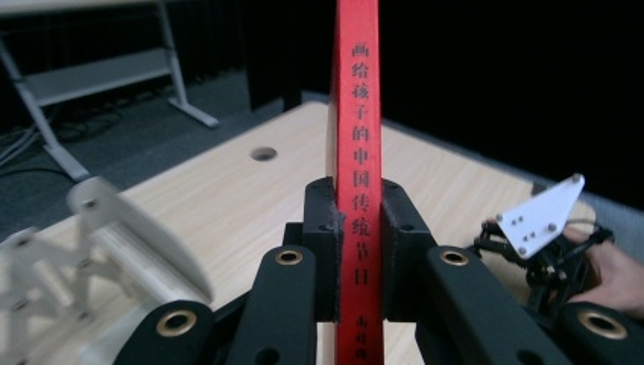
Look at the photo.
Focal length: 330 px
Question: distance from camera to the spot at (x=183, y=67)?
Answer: 251.2 cm

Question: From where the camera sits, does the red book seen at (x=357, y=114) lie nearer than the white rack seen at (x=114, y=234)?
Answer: Yes

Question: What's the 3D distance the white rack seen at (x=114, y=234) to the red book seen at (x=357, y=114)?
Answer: 27.6 cm

